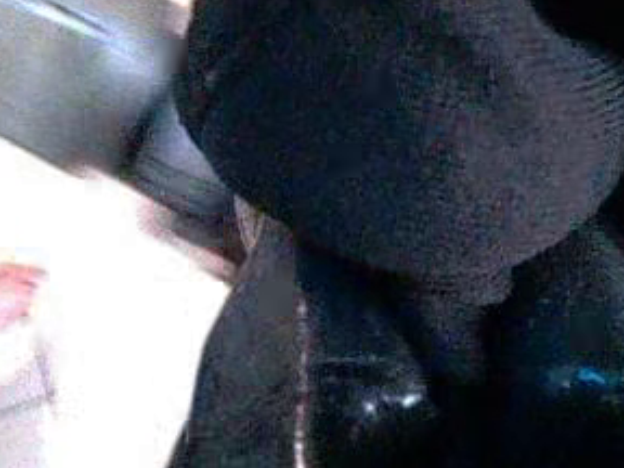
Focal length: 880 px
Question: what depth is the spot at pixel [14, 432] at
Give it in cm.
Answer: About 100.5 centimeters

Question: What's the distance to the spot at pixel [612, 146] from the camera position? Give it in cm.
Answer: About 6.2 centimeters

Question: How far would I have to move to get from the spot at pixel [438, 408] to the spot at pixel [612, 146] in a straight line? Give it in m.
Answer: About 0.023 meters

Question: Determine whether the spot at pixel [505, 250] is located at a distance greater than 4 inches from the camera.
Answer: No

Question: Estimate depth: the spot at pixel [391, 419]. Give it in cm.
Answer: About 5.7 centimeters

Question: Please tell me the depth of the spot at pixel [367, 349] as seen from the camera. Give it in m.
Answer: About 0.058 meters

